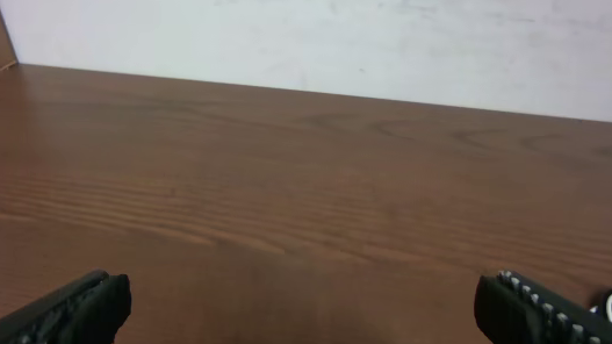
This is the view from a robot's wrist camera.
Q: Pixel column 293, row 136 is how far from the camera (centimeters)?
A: around 48.6 centimeters
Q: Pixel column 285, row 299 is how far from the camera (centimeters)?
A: around 28.5 centimeters
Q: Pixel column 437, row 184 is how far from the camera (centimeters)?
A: around 41.7 centimeters
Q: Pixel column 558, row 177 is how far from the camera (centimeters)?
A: around 44.4 centimeters
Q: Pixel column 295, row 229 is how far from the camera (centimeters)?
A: around 34.6 centimeters
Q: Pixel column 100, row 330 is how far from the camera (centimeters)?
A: around 8.8 centimeters
